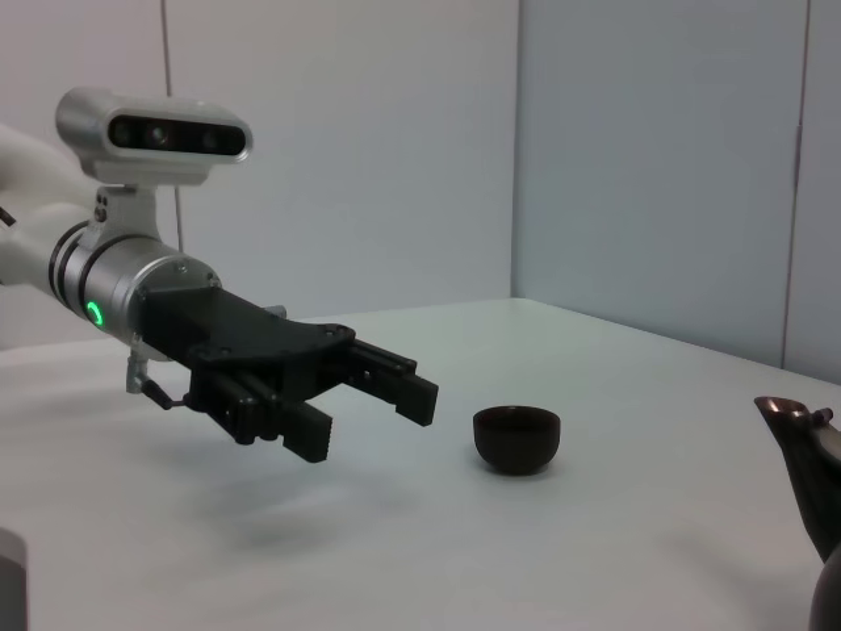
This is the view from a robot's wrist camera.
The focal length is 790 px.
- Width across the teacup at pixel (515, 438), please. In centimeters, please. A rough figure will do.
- Somewhere near 5 cm.
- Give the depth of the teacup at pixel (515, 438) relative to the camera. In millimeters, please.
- Roughly 446 mm from the viewpoint.
